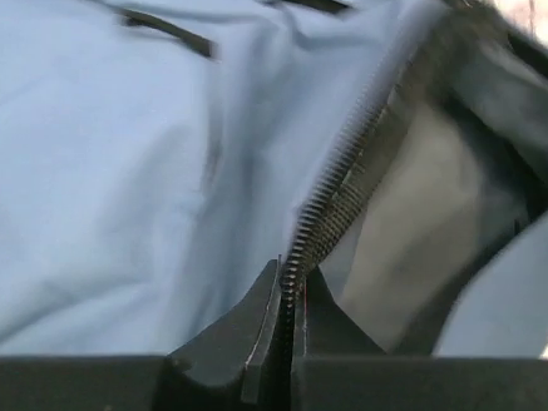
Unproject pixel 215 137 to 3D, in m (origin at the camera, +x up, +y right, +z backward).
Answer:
(0.032, -0.027, -0.236)

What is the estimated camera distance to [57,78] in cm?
24.3

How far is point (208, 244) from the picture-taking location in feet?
0.784

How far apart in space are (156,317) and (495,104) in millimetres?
199

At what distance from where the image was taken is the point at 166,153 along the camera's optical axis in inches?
9.25

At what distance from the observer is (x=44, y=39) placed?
0.251 meters

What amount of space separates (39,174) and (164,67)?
78 millimetres

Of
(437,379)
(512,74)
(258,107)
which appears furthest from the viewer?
(258,107)

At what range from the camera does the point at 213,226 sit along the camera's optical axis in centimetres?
24.0

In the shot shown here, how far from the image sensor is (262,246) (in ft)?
0.842

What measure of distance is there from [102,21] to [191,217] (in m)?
0.112

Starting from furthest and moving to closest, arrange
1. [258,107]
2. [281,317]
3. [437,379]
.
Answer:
[258,107]
[281,317]
[437,379]

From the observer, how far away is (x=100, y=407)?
32 millimetres

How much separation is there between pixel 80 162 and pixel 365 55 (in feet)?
0.541

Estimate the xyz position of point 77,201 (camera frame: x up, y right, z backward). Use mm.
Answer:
(2, -91, -237)

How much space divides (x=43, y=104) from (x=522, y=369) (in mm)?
253

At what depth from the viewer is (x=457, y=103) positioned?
25.0 centimetres

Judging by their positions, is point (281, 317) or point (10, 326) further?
point (10, 326)

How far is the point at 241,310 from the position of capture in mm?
103

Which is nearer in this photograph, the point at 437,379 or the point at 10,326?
the point at 437,379

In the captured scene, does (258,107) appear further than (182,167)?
Yes

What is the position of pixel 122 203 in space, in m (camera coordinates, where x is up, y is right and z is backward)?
(0.001, -0.071, -0.237)
